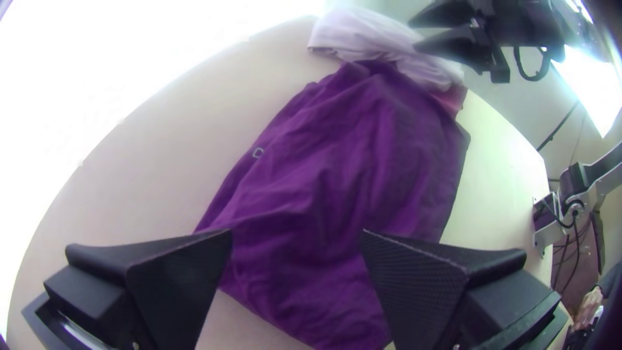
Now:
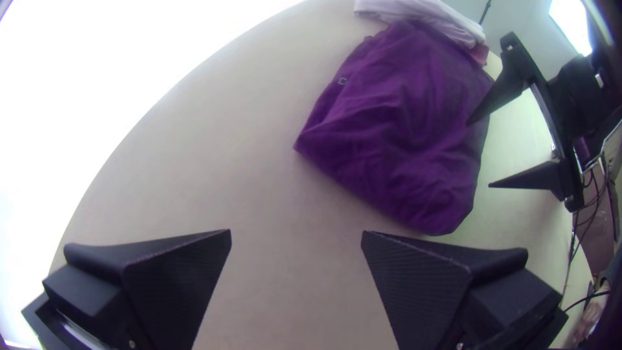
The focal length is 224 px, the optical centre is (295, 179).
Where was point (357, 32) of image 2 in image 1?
[304, 73]
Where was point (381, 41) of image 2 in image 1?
[319, 92]
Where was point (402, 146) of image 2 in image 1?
[304, 265]
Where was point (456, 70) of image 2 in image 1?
[416, 132]
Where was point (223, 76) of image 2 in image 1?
[144, 133]
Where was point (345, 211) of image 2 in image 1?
[240, 321]
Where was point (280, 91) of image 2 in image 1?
[191, 159]
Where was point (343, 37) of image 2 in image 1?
[283, 82]
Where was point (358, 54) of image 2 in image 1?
[291, 109]
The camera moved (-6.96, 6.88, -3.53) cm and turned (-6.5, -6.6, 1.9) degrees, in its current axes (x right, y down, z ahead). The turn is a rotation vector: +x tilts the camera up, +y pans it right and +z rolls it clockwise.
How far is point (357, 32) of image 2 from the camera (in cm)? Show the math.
Same point in image 1: (304, 73)
Lens distortion: too large to triangulate
Depth ≈ 33.0 cm
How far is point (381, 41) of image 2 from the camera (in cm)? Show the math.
Same point in image 1: (319, 92)
Lens distortion: too large to triangulate
Depth ≈ 24.8 cm
